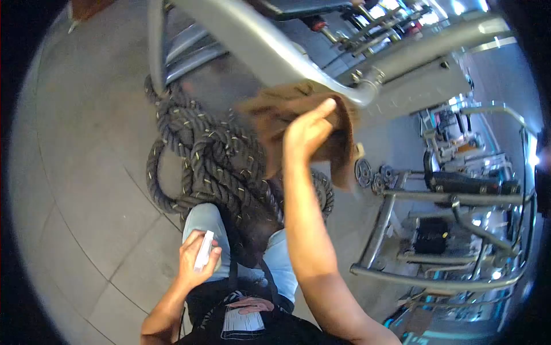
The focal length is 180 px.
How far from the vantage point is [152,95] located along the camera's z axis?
0.604m

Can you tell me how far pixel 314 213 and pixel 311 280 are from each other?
12.9cm

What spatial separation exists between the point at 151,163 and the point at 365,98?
2.577 feet

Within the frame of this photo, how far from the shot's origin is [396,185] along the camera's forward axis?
1430mm

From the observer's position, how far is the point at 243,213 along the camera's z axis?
0.732 metres

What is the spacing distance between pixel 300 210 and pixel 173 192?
0.566 m

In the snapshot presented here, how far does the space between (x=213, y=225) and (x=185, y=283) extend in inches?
12.14

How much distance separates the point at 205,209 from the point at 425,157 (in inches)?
65.57

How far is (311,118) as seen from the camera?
26.5 cm

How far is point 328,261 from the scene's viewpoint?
0.934 feet

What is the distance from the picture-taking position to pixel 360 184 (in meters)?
1.225

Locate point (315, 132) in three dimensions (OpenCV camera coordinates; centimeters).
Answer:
(5.8, -6.4, 27.5)

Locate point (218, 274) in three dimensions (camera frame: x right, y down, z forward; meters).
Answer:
(-0.177, 0.301, 0.438)

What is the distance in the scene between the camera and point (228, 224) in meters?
0.696

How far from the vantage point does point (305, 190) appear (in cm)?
29.4

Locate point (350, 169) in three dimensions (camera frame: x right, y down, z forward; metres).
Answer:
(0.520, -0.021, 1.205)

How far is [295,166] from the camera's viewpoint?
0.952ft
